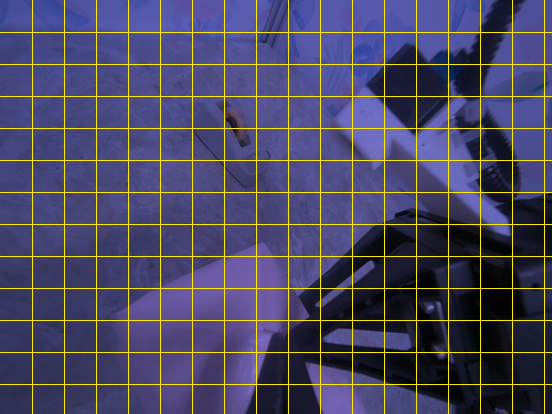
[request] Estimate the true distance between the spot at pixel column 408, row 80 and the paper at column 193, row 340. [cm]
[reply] 14.8
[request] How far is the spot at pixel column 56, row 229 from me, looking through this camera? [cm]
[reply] 22.0
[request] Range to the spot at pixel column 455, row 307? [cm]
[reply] 9.3
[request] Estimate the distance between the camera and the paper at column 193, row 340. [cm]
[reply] 10.8
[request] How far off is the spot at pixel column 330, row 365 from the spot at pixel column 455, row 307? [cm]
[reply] 6.5
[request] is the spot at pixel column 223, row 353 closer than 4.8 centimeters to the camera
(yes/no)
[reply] No
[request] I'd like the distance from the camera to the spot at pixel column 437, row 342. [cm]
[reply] 10.1
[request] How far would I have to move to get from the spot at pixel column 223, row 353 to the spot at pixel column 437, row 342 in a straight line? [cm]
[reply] 9.9
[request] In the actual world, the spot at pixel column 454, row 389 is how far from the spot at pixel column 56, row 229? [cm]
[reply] 31.0
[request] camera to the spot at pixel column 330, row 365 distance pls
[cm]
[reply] 11.8
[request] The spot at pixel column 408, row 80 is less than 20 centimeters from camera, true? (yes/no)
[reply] Yes
